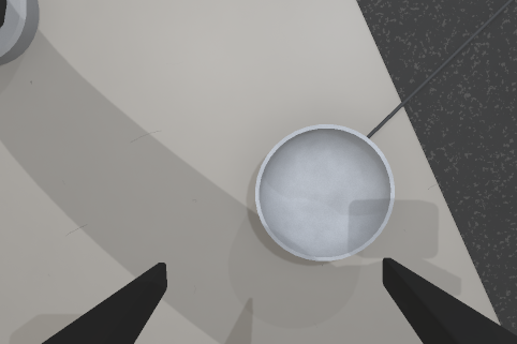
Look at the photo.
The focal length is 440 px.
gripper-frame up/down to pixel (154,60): Up 4 in
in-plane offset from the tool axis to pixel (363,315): Right 3 in, then down 5 in
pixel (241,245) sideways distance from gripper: Left 1 in
